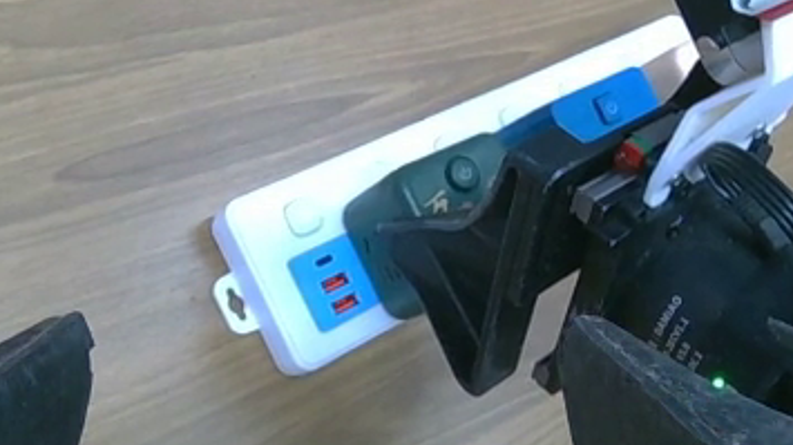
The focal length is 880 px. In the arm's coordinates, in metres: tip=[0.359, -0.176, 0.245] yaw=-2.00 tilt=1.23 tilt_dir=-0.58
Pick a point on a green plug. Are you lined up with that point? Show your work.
Green plug: at (450, 200)
Spot straight below the gripper: (123, 437)
Error right in the image ≈ 0.105 m
Error up in the image ≈ 0.087 m
Image right, in the arm's axes = (cos(yaw), sin(yaw)) = (cos(-2.00), sin(-2.00)) = (-0.416, -0.909)
Image up, in the arm's axes = (-sin(yaw), cos(yaw)) = (0.909, -0.416)
Move = error right × image right + error up × image up = 0.105 × (-0.416, -0.909) + 0.087 × (0.909, -0.416) = (0.035, -0.132) m
New position = tip + move = (0.359, -0.176) + (0.035, -0.132) = (0.394, -0.308) m
Distance to move = √(0.035² + (-0.132)²) = 0.137 m
Lined up (within 0.02 m)? 0.137 ≥ 0.02, so no
